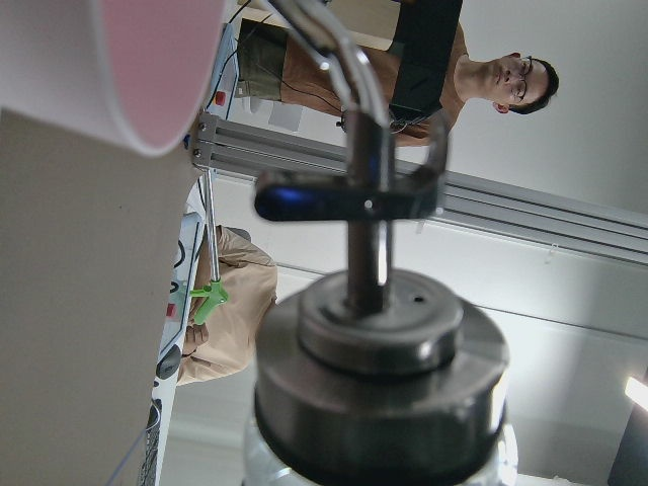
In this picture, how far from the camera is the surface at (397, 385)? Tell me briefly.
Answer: The z-distance from the camera to the surface at (397, 385) is 13.4 cm.
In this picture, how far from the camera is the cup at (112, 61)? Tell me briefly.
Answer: The z-distance from the camera to the cup at (112, 61) is 6.8 cm.
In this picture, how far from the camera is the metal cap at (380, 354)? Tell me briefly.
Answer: The z-distance from the camera to the metal cap at (380, 354) is 13.5 cm.
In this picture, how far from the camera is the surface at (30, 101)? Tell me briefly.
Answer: The z-distance from the camera to the surface at (30, 101) is 7.6 cm.
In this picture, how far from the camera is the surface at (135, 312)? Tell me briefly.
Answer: The z-distance from the camera to the surface at (135, 312) is 49.8 cm.
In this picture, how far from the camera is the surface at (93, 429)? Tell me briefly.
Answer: The z-distance from the camera to the surface at (93, 429) is 44.5 cm.
